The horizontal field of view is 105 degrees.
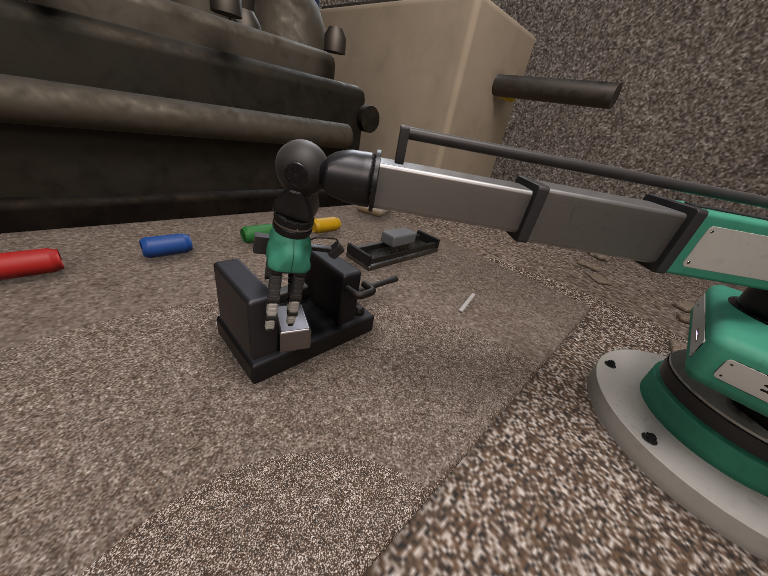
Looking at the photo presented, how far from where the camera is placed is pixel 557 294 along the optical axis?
1.118 m

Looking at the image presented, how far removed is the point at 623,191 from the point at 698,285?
31.25 inches

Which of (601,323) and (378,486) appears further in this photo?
(601,323)

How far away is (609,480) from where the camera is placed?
20.94 inches

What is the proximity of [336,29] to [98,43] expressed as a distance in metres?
0.782

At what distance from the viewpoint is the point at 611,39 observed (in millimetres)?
1880

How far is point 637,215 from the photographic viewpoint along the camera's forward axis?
402 mm

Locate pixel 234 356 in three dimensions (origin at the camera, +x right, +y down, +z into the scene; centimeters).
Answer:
(-29.8, 13.6, 59.3)

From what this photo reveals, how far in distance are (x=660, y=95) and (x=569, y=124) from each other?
18.91 inches

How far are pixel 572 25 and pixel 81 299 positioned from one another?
9.681 feet

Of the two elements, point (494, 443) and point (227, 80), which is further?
point (227, 80)

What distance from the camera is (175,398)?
0.505 m

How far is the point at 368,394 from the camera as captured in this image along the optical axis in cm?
57.9

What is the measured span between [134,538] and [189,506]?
0.055 m

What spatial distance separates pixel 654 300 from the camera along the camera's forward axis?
50.35 inches

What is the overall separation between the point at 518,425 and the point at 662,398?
1.008 ft

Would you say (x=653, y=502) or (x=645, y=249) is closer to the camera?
(x=645, y=249)

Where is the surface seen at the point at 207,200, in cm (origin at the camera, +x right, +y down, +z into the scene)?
(-68.9, -34.2, 116.4)

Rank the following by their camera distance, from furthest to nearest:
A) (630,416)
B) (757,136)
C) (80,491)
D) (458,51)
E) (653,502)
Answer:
(757,136), (458,51), (630,416), (653,502), (80,491)

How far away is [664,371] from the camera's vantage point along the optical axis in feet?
2.106

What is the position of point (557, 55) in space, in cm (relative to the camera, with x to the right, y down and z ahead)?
(121.7, -163.1, 209.1)

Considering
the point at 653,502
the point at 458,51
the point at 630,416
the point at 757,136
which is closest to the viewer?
the point at 653,502

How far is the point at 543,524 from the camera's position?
0.452 meters
